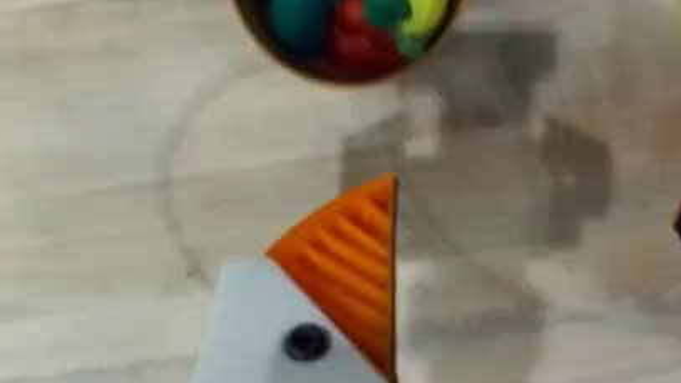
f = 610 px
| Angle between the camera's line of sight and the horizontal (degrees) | 83 |
